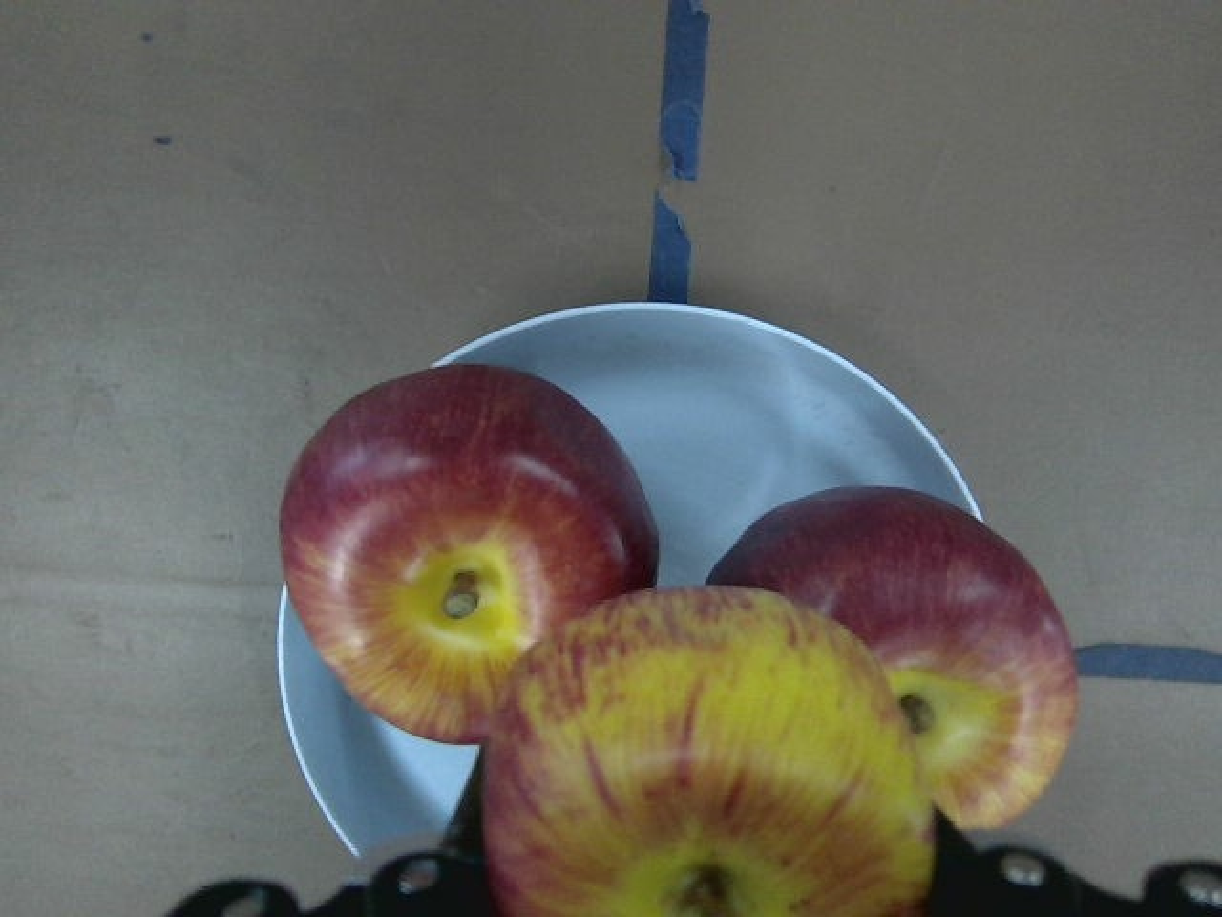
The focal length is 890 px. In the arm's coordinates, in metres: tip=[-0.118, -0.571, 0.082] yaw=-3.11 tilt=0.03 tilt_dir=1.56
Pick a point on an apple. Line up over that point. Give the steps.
Apple: pixel (464, 507)
Spot straight below the gripper: (661, 636)
Offset right in the image ≈ -0.038 m
Offset up in the image ≈ 0.050 m
Image right, in the arm's axes = (cos(yaw), sin(yaw)) = (cos(-3.11), sin(-3.11)) = (-1.000, -0.032)
Image up, in the arm's axes = (-sin(yaw), cos(yaw)) = (0.032, -1.000)
Move = offset right × image right + offset up × image up = -0.038 × (-1.000, -0.032) + 0.050 × (0.032, -1.000) = (0.040, -0.049) m
Goal = tip + move = (-0.118, -0.571) + (0.040, -0.049) = (-0.078, -0.620) m
Distance to move = √(0.040² + (-0.049)²) = 0.063 m
Already lined up (within 0.02 m)? 0.063 ≥ 0.02, so no
